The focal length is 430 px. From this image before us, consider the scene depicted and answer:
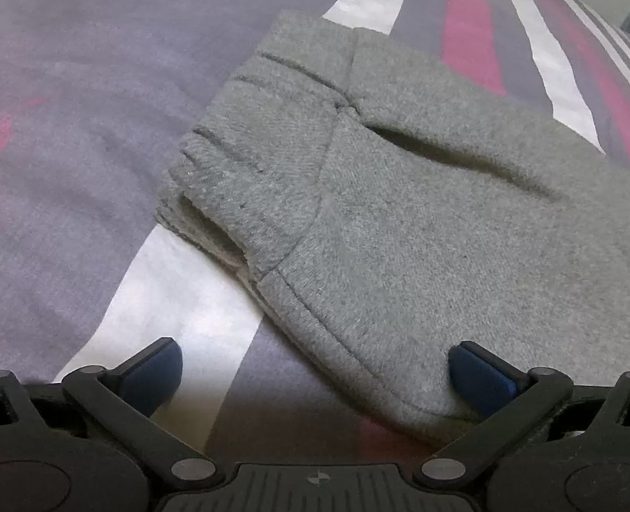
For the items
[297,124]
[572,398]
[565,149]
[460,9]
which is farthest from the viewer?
[460,9]

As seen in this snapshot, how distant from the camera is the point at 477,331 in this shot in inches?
5.53

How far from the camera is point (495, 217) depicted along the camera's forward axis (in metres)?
0.173

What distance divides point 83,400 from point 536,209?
197mm

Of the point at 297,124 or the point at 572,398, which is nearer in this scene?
the point at 572,398

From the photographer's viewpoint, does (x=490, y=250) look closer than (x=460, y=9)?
Yes

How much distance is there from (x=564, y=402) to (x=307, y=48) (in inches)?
7.53

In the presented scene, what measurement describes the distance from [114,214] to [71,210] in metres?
0.018

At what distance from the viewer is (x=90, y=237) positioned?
0.134 m

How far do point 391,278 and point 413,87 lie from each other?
11.3 centimetres

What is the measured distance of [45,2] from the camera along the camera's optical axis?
0.637 ft

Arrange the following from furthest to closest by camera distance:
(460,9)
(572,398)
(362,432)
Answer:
(460,9) → (362,432) → (572,398)

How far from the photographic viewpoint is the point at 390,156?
6.77 inches

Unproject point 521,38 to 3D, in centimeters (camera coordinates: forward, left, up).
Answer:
(35.1, -21.1, 22.0)

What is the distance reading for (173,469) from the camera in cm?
6.1

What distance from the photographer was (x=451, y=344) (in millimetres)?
136

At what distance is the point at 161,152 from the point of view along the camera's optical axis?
160 mm

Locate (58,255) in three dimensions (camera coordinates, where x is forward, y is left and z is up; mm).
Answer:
(127, 89, 0)

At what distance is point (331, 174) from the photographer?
15.5 centimetres

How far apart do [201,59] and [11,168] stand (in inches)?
4.40

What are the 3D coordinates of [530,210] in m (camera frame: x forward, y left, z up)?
(0.183, -0.103, 0.021)

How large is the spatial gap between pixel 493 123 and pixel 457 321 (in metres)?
0.124

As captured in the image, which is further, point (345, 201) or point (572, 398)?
point (345, 201)
